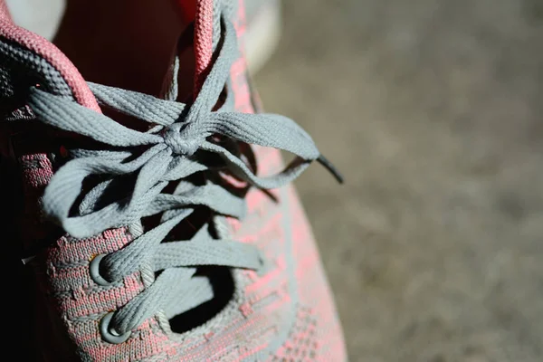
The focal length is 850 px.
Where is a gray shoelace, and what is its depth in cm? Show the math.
Pixel: (154, 176)
Endpoints: (102, 273), (235, 40)
Size in the image = √((235 − 102)² + (273 − 40)²) = 268 px
Real size ≈ 8.8 cm
Distance from the camera = focal length × real size ÷ size in the image = 850 × 8.8 ÷ 268 = 27.9 cm
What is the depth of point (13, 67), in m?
0.264
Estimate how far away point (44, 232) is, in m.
0.281
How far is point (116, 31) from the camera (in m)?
0.329
